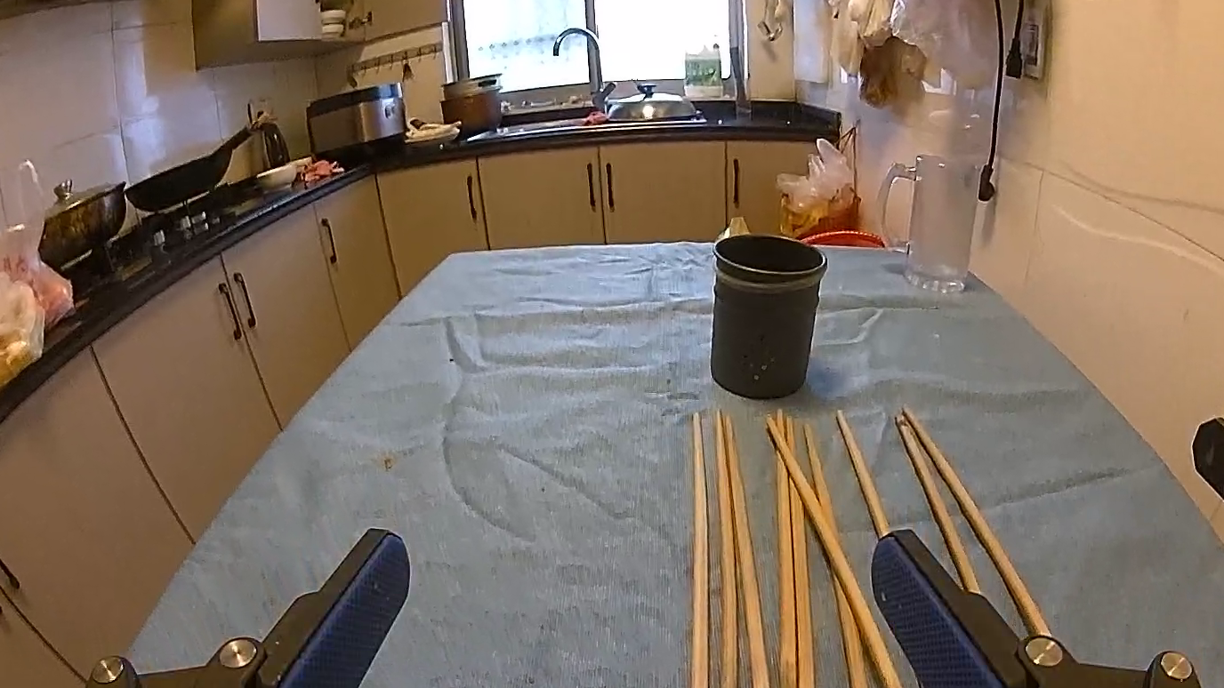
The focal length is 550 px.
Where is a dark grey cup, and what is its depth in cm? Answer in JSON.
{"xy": [767, 328], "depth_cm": 36.5}
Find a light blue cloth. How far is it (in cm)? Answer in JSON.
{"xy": [513, 460], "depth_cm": 34.1}
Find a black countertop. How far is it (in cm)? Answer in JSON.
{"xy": [202, 228], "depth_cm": 93.6}
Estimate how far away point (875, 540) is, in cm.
27.1
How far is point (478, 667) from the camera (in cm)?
21.3
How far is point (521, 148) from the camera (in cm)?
148.2
